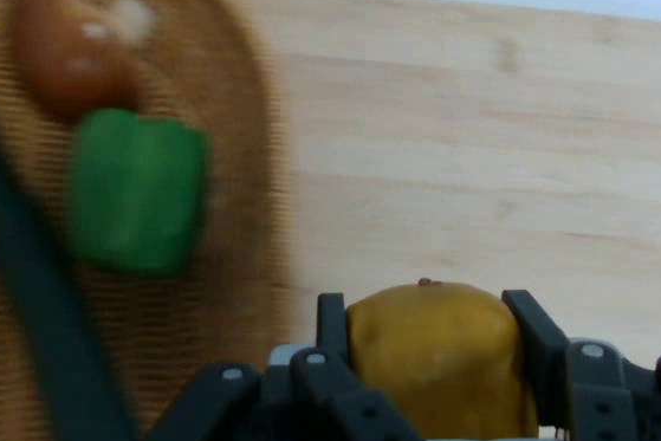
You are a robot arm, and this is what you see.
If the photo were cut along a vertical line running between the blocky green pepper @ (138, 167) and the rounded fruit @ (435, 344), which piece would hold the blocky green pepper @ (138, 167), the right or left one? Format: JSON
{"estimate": "left"}
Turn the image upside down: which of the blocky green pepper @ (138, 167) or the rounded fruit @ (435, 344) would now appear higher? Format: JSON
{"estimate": "the rounded fruit"}
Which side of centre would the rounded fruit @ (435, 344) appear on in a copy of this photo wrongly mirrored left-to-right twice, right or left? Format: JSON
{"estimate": "right"}
